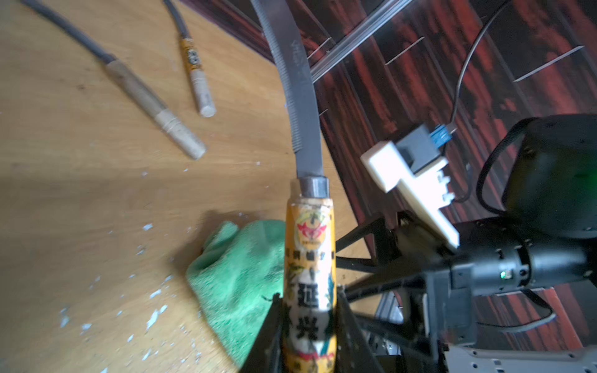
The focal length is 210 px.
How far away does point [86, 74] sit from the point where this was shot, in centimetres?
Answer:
22.5
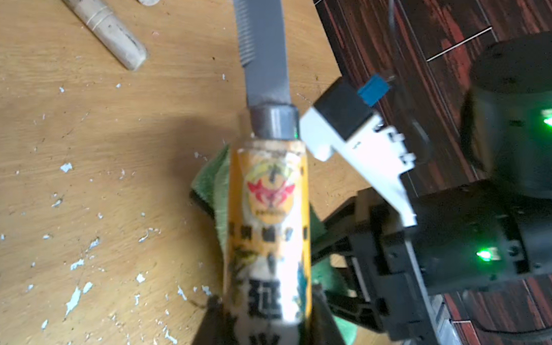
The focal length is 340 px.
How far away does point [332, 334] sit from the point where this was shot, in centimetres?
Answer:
7.2
